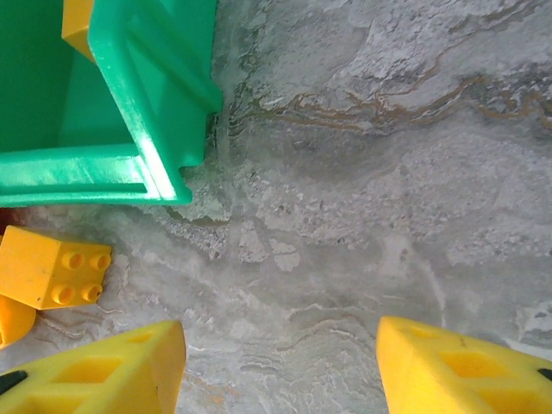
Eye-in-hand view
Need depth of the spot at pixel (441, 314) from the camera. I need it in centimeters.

The depth is 12.8 cm.

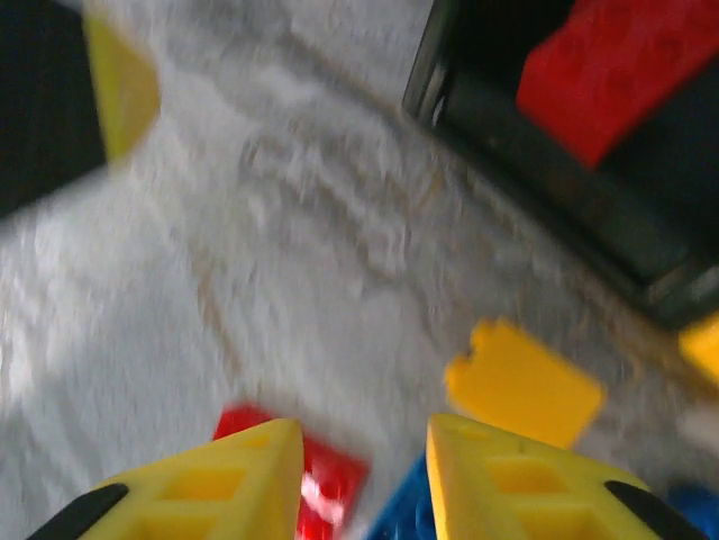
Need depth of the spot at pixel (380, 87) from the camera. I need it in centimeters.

The depth is 20.3 cm.

